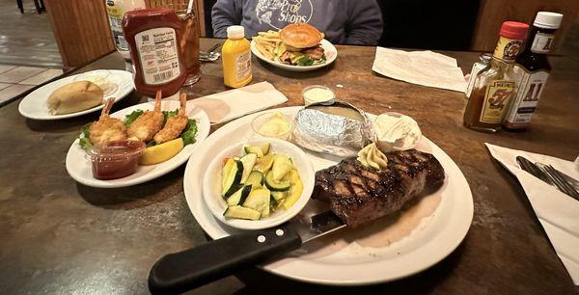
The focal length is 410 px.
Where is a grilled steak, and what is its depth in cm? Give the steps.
Pixel: (376, 185)
Opposite edges: (315, 198), (443, 170)
Size in the image = √((443 - 315)² + (198 - 170)²) = 131 px
Physical size ≈ 14.7 cm
Depth = focal length · physical size / size in the image = 410 · 14.7 / 131 = 46.0 cm
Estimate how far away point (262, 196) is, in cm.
42.4
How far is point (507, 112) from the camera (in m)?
0.611
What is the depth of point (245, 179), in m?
0.456
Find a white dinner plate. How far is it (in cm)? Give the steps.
Pixel: (348, 254)
Opposite edges: (183, 188), (458, 243)
Size in the image = √((458 - 183)² + (243 - 188)²) = 280 px
Physical size ≈ 28.7 cm
Depth = focal length · physical size / size in the image = 410 · 28.7 / 280 = 42.0 cm
